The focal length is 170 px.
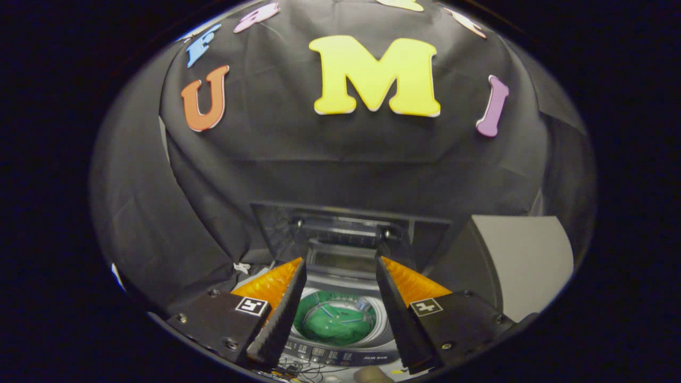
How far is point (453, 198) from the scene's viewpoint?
0.59 metres

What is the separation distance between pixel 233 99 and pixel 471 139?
824 millimetres

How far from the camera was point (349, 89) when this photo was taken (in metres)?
0.39

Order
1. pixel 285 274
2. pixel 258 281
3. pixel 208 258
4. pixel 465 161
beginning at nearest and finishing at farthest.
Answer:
pixel 258 281
pixel 285 274
pixel 465 161
pixel 208 258

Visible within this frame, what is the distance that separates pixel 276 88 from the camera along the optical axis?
1.266 feet

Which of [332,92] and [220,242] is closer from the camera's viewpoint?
[332,92]

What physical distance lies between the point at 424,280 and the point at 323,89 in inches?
20.15

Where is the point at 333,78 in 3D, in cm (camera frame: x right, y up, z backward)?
(-3.3, 35.9, -36.6)

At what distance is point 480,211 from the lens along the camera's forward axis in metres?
0.61

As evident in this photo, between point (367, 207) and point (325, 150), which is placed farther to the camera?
point (367, 207)

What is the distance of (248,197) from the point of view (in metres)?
0.65

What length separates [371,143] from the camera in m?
0.49

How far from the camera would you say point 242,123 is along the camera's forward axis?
0.45 m

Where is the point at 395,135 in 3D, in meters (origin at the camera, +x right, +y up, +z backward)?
(0.148, 0.196, -0.464)

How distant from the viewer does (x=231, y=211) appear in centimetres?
71.6

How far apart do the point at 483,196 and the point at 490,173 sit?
0.13 m

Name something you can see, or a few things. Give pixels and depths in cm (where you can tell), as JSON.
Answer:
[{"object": "round drum", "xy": [337, 319]}, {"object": "lid", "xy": [346, 236]}, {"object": "pale panel", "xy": [523, 260]}, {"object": "washing machine", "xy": [341, 356]}, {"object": "black cloth wall", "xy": [318, 159], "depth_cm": 53.2}]

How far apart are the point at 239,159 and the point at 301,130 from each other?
278 mm
